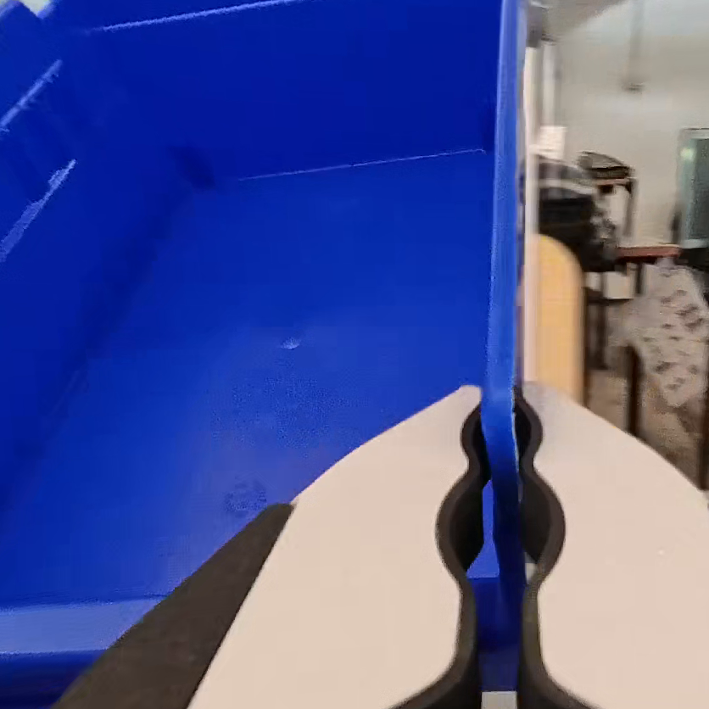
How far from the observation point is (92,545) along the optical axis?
243 millimetres

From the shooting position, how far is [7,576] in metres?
0.245

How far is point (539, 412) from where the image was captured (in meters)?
0.110

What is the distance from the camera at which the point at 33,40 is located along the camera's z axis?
0.336 metres

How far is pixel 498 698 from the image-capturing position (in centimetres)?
44.8

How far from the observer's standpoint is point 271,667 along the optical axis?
0.071m

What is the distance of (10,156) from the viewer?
1.016 feet

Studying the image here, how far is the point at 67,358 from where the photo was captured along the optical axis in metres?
0.308

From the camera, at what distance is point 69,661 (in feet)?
0.481
